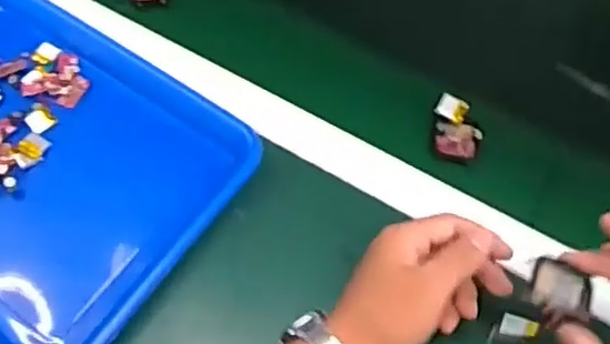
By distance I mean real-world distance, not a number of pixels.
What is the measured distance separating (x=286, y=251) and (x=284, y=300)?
0.120ft

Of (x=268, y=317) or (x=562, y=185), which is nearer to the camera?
(x=268, y=317)

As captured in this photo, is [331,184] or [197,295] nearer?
[197,295]

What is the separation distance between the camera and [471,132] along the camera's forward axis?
1.965ft

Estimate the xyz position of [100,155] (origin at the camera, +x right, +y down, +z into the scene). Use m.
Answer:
(-0.162, -0.012, 0.549)

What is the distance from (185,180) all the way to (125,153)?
0.055 meters

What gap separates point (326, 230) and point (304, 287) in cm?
4.9

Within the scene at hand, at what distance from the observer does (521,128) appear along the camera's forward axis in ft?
2.062

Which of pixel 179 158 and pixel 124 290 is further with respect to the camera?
pixel 179 158

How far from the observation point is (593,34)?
1053 millimetres

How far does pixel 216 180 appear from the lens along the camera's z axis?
0.540 metres

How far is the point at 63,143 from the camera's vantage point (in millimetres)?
552

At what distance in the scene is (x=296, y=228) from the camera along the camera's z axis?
556 millimetres

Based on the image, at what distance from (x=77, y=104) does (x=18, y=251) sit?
12.8 centimetres

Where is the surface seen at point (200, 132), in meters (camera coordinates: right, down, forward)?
(-0.083, -0.031, 0.556)

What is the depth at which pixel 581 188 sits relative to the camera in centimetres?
59.0

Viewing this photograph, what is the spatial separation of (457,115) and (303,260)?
0.177 m

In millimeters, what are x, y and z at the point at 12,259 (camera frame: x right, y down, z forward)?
(-216, 65, 512)

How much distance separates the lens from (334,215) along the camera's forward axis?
563 mm

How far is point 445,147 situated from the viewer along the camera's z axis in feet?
1.927

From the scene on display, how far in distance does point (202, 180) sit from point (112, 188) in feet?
0.233
